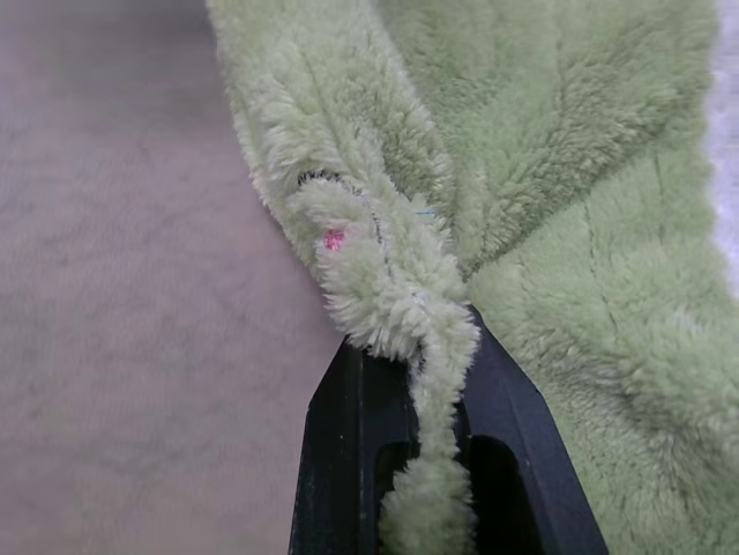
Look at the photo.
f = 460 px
### Quick sanity check: the spot at (299,44) more than 4 cm out from the camera? (yes/no)
yes

### From the camera, how far is the spot at (134,198)? Round it.
11 cm

### Quick one: depth of the spot at (390,118)? Round it.
8 cm

